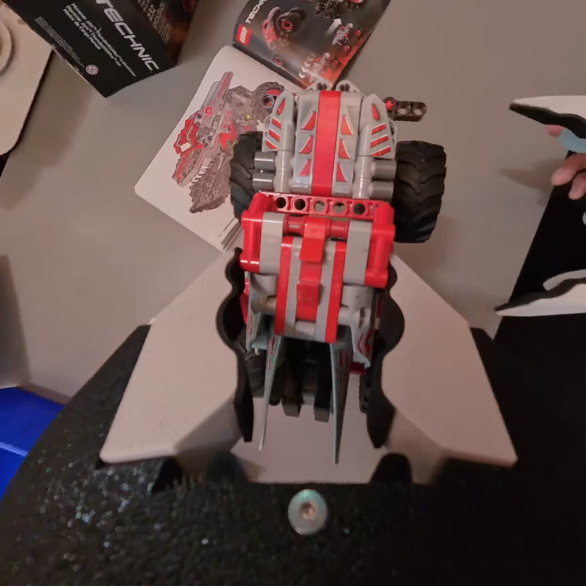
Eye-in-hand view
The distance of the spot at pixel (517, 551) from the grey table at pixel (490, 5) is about 47.9 cm.
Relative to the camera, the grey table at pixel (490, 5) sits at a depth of 32.9 cm.
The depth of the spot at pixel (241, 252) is 12.6 cm.
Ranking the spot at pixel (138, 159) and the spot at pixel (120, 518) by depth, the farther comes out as the spot at pixel (138, 159).
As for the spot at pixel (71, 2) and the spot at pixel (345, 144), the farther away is the spot at pixel (71, 2).
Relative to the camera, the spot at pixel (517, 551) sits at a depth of 4.5 cm.
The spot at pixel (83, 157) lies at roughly 38.6 cm from the camera.
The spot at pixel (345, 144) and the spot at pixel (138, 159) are 33.4 cm apart.
